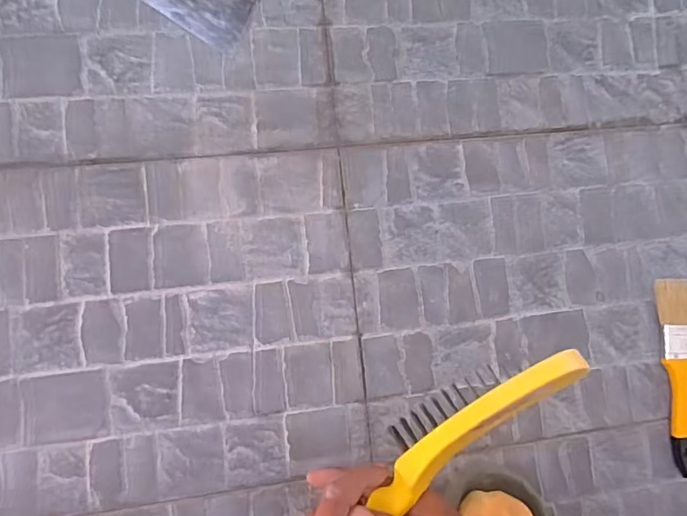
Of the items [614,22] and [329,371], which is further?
[614,22]

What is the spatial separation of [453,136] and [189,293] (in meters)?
0.29

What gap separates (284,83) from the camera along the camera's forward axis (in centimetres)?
49.3

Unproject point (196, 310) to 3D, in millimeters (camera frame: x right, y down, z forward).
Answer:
(-131, 48, 476)

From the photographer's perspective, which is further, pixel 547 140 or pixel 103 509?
pixel 547 140

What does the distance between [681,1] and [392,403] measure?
52.7 centimetres

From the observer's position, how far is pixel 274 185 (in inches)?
19.17

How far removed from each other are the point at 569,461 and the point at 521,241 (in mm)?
219

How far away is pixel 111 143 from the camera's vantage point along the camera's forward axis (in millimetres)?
481

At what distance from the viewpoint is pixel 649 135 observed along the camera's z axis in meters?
0.52

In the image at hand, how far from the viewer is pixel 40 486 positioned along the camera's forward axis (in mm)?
453

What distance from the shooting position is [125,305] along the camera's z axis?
1.539 feet

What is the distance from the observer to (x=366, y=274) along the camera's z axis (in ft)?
1.60

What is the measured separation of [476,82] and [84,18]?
1.216 ft

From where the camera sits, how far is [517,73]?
515 mm

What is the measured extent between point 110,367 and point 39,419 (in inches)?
2.74

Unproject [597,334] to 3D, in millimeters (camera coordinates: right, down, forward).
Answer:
(255, 77, 502)

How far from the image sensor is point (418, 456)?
34.4cm

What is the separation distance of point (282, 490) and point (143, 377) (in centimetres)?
15.9

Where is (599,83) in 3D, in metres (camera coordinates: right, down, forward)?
(0.267, -0.181, 0.520)
